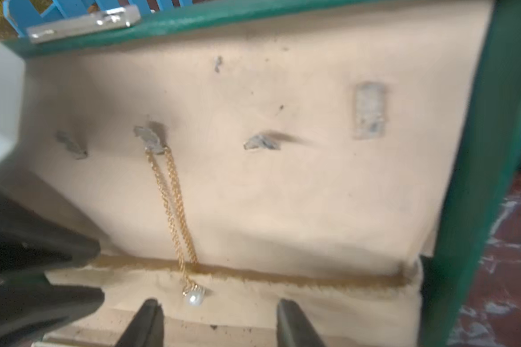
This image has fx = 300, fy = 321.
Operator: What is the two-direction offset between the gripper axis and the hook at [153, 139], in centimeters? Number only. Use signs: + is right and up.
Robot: [-2.7, 3.5]
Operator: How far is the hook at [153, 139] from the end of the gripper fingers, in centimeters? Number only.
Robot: 6.3
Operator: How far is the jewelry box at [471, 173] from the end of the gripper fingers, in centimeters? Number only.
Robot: 9.3
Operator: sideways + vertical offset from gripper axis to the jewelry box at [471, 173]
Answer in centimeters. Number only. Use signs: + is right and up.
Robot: [8.4, 3.4]
